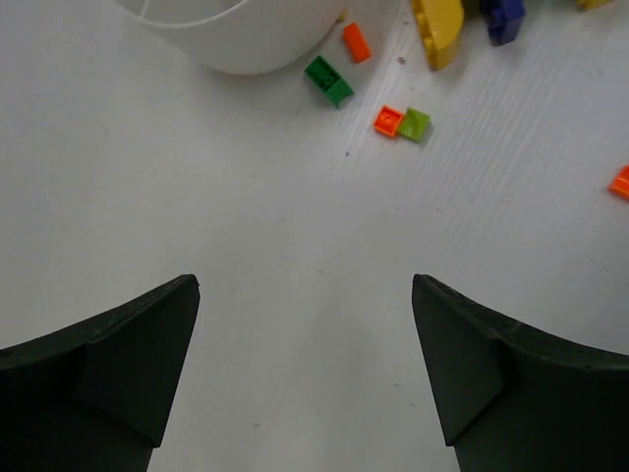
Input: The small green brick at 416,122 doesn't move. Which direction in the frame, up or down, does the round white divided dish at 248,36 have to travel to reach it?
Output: down
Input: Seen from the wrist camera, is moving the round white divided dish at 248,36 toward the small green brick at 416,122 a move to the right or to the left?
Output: right
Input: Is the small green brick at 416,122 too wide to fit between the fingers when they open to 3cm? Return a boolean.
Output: False
